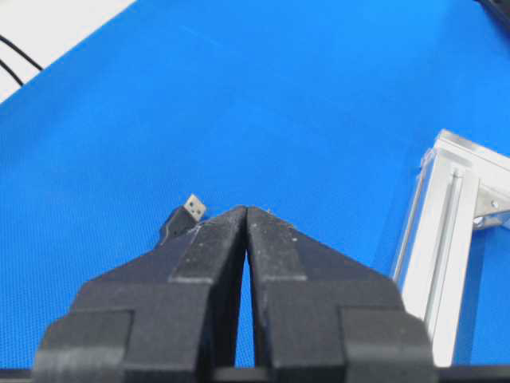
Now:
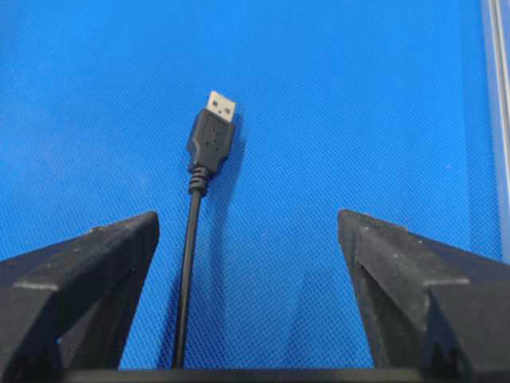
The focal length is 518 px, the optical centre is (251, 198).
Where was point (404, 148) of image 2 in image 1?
hidden
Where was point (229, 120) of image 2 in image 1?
[198, 219]
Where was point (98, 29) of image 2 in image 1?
[125, 120]
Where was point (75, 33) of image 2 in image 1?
[107, 117]
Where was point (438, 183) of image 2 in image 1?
hidden
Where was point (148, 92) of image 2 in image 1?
[145, 179]
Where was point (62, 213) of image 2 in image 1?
[52, 250]
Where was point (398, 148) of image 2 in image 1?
hidden
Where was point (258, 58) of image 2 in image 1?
[234, 180]
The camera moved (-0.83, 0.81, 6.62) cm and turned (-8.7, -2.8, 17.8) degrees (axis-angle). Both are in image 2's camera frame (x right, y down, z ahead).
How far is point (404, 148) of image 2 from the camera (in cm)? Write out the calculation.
Match in image 1: hidden, so can't triangulate
Estimated depth: about 19.8 cm
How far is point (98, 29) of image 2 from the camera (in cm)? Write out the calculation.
Match in image 1: (125, 120)
Lens distortion: small
Without the rotation = (125, 120) rotated by (8.7, 2.8, -17.8) degrees = (118, 80)
Parallax in y = 80 - 29 = 51 px
Pixels from centre = 80 - 198 = -118 px
Depth = (focal length * move down - pixels from centre * move ahead) / parallax = (518 * 0.81 - (-118) * 6.62) / 51 = (419.58 - (-781.16)) / 51 = 1200.74 / 51 = 23.5 cm
